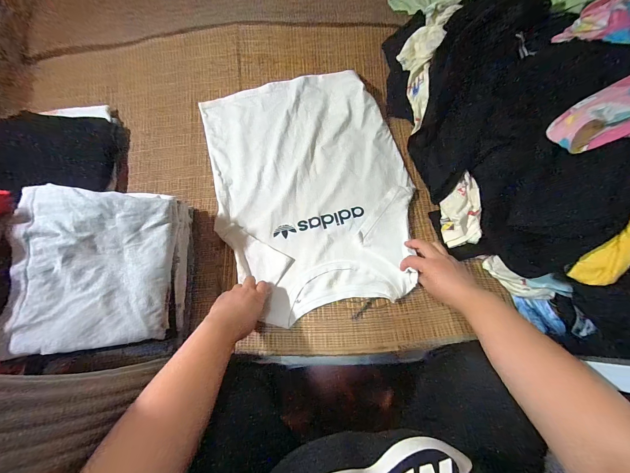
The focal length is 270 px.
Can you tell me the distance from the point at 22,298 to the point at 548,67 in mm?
857

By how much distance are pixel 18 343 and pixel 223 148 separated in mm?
460

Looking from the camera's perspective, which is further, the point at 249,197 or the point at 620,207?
the point at 249,197

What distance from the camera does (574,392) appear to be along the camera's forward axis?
263mm

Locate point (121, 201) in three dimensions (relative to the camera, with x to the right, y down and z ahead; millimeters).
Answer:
(-291, -53, 403)

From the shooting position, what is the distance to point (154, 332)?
370 mm

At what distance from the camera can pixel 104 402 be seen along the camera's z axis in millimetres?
295

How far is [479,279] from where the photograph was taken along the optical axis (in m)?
0.49

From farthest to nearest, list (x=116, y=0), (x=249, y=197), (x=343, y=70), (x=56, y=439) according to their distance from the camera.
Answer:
(x=116, y=0), (x=343, y=70), (x=249, y=197), (x=56, y=439)

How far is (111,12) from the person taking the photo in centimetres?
82.5

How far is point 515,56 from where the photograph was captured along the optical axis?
0.49 metres

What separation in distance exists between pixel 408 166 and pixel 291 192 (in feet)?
0.88

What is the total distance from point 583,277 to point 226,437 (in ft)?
1.73

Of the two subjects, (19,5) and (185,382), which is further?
(19,5)

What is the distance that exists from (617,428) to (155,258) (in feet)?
1.79

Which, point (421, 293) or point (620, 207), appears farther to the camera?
point (421, 293)

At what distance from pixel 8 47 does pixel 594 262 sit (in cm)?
126.3

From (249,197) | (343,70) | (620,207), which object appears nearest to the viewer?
(620,207)

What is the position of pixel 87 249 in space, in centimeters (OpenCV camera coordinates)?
(-32.9, 1.9, 38.6)

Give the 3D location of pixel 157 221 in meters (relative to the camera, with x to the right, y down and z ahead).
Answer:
(-0.247, -0.023, 0.419)

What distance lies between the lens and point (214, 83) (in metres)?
0.64

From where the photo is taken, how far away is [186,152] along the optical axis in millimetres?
610

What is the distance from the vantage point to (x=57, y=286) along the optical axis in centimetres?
36.4
